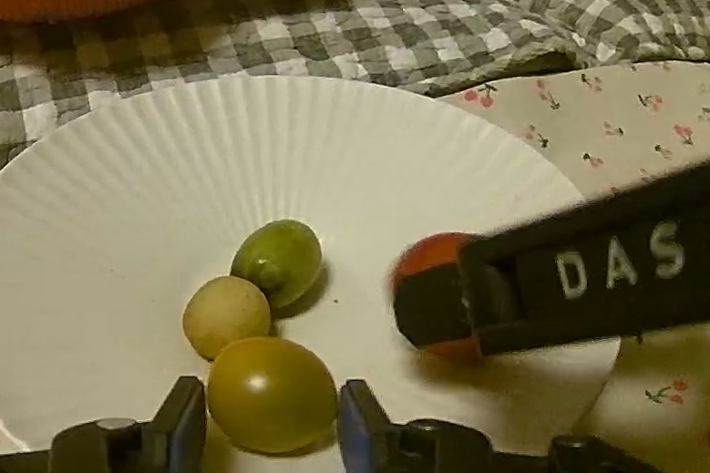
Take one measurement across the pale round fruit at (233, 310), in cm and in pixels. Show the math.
Actual size ≈ 2.6 cm
Endpoints: (184, 333), (264, 296)
Size in pixels = √((264 − 184)² + (333 − 296)²) = 88 px
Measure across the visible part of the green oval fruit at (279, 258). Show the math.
Actual size ≈ 2.8 cm
Endpoints: (251, 233), (314, 289)
Size in pixels = √((314 − 251)² + (289 − 233)²) = 84 px
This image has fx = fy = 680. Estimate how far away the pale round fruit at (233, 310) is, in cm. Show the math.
Distance from the camera = focal length × actual size ÷ size in pixels = 680 × 2.6 ÷ 88 = 20.1 cm
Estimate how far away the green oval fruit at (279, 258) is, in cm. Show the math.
Distance from the camera = focal length × actual size ÷ size in pixels = 680 × 2.8 ÷ 84 = 22.7 cm
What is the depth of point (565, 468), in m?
0.09
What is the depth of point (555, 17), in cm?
43.7
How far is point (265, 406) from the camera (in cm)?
14.7
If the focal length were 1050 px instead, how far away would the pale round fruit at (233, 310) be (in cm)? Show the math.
Distance from the camera = focal length × actual size ÷ size in pixels = 1050 × 2.6 ÷ 88 = 31.0 cm
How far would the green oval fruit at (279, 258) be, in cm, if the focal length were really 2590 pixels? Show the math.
Distance from the camera = focal length × actual size ÷ size in pixels = 2590 × 2.8 ÷ 84 = 86.3 cm
